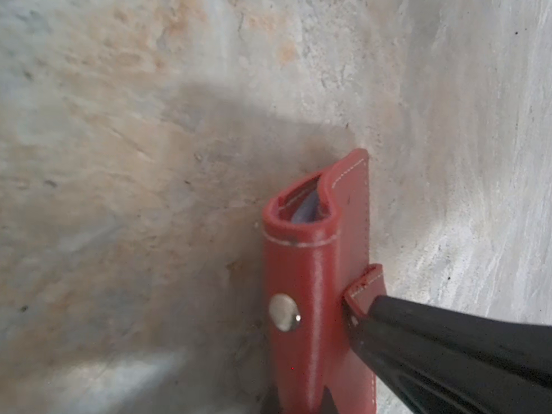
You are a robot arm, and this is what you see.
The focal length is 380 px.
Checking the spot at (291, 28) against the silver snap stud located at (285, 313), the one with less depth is the silver snap stud located at (285, 313).
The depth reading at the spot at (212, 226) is 9cm.
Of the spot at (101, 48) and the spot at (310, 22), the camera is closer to the spot at (101, 48).
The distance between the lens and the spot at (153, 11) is 8cm.
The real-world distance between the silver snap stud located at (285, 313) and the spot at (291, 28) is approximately 7cm.
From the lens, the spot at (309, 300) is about 8cm away.
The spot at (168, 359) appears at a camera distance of 9cm.
